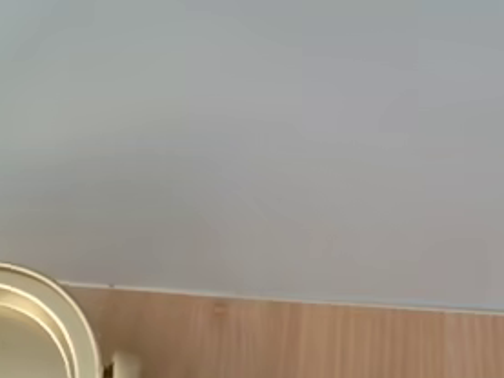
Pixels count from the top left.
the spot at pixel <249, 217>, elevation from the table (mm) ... 73
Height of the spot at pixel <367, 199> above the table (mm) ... 92
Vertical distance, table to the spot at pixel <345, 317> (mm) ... 0
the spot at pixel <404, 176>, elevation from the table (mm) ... 109
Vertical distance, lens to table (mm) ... 350
